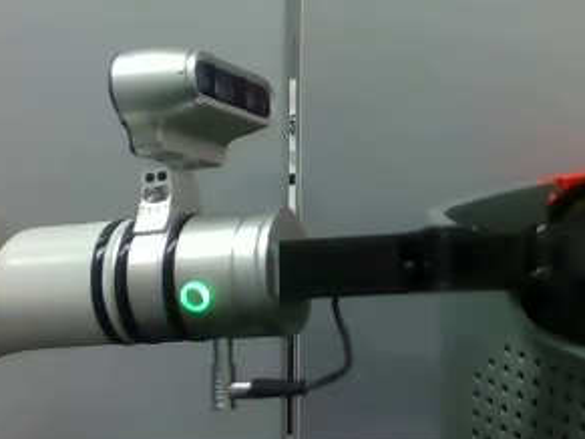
What margin of depth does the point at (581, 45) have over the point at (147, 220)? Answer in a sentence. The depth of the point at (581, 45) minus the depth of the point at (147, 220) comes out to 259mm.
What distance separates the point at (216, 421) from the point at (419, 31)? Answer in a sentence. The point at (419, 31) lies at a distance from the point at (216, 421) of about 276mm.
Tell me if the point at (216, 421) is beyond 500mm from the camera. Reply YES or NO. YES
How far into the scene is the point at (557, 395), counting from the camera? Answer in a sentence. Seen from the camera, the point at (557, 395) lies at a depth of 544mm.
Give me the depth of the point at (89, 109). Answer in a sentence. The camera sees the point at (89, 109) at a depth of 717mm.
